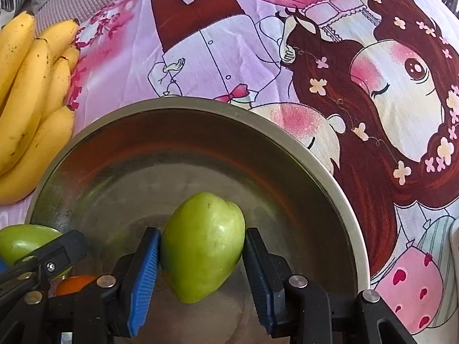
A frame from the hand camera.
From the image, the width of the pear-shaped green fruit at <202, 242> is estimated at 1.4 inches.
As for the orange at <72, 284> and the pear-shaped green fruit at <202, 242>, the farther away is the orange.
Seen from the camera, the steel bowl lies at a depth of 7.0 inches.
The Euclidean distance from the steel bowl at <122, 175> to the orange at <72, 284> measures 3.4 inches.
